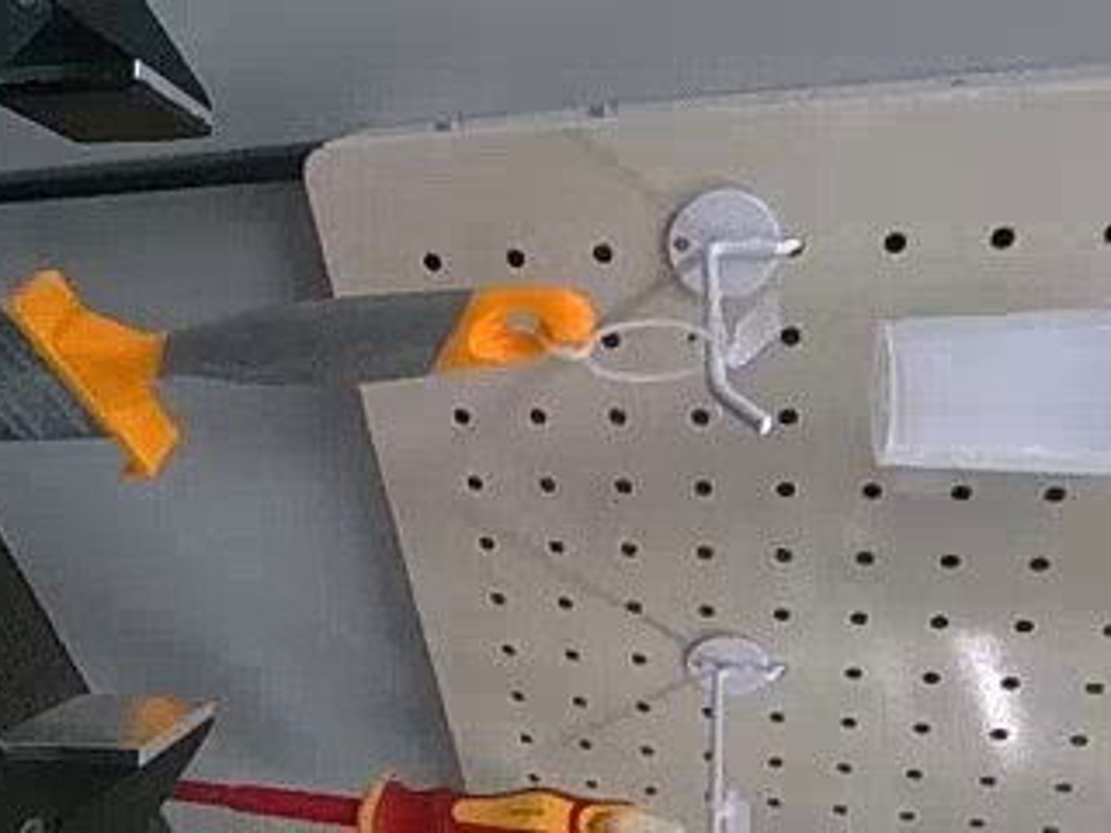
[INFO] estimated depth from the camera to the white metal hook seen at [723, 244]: 22.0 centimetres.
